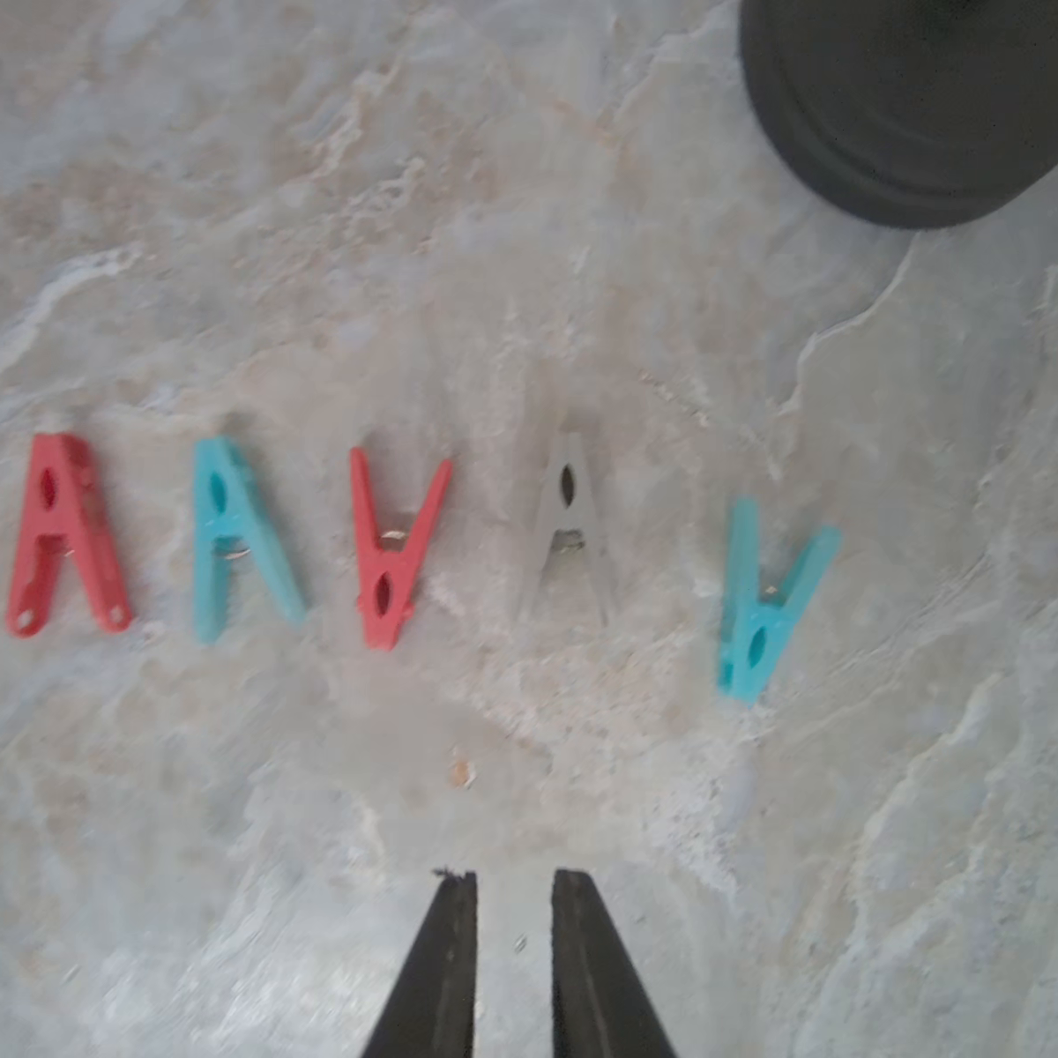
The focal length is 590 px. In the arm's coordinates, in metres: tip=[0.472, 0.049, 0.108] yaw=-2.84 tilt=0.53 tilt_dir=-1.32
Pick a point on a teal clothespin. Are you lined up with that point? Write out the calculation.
Teal clothespin: pixel (760, 622)
Spot straight below the gripper: (509, 753)
Error right in the image ≈ 0.073 m
Error up in the image ≈ 0.039 m
Image right, in the arm's axes = (cos(yaw), sin(yaw)) = (cos(-2.84), sin(-2.84)) = (-0.955, -0.297)
Image up, in the arm's axes = (-sin(yaw), cos(yaw)) = (0.297, -0.955)
Move = error right × image right + error up × image up = 0.073 × (-0.955, -0.297) + 0.039 × (0.297, -0.955) = (-0.058, -0.059) m
Target = tip + move = (0.472, 0.049) + (-0.058, -0.059) = (0.414, -0.010) m
Length of the move = √((-0.058)² + (-0.059)²) = 0.083 m
Lined up (within 0.02 m)? 0.083 ≥ 0.02, so no
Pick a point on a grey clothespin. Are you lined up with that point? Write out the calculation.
Grey clothespin: pixel (566, 494)
Spot straight below the gripper: (509, 753)
Error right in the image ≈ 0.016 m
Error up in the image ≈ 0.074 m
Image right, in the arm's axes = (cos(yaw), sin(yaw)) = (cos(-2.84), sin(-2.84)) = (-0.955, -0.297)
Image up, in the arm's axes = (-sin(yaw), cos(yaw)) = (0.297, -0.955)
Move = error right × image right + error up × image up = 0.016 × (-0.955, -0.297) + 0.074 × (0.297, -0.955) = (0.007, -0.075) m
Target = tip + move = (0.472, 0.049) + (0.007, -0.075) = (0.479, -0.026) m
Length of the move = √(0.007² + (-0.075)²) = 0.075 m
Lined up (within 0.02 m)? 0.075 ≥ 0.02, so no
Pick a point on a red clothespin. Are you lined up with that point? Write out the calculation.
Red clothespin: pixel (66, 523)
Spot straight below the gripper: (509, 753)
Error right in the image ≈ -0.128 m
Error up in the image ≈ 0.064 m
Image right, in the arm's axes = (cos(yaw), sin(yaw)) = (cos(-2.84), sin(-2.84)) = (-0.955, -0.297)
Image up, in the arm's axes = (-sin(yaw), cos(yaw)) = (0.297, -0.955)
Move = error right × image right + error up × image up = -0.128 × (-0.955, -0.297) + 0.064 × (0.297, -0.955) = (0.141, -0.023) m
Target = tip + move = (0.472, 0.049) + (0.141, -0.023) = (0.613, 0.026) m
Length of the move = √(0.141² + (-0.023)²) = 0.143 m
Lined up (within 0.02 m)? 0.143 ≥ 0.02, so no
